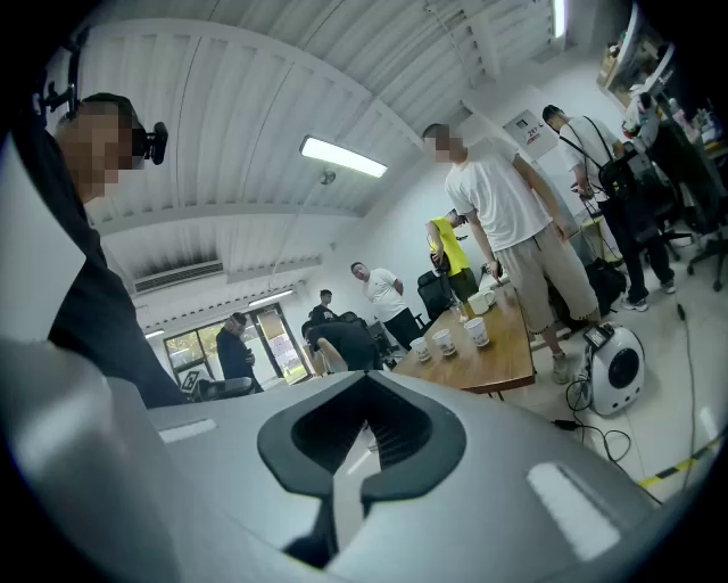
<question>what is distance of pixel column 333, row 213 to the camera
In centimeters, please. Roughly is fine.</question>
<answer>274 cm</answer>
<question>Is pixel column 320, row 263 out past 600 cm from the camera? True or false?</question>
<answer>false</answer>
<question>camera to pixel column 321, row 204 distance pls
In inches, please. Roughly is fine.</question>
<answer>102 in</answer>
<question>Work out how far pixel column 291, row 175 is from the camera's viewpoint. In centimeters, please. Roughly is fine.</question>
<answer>179 cm</answer>
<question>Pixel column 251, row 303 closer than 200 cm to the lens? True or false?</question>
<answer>false</answer>
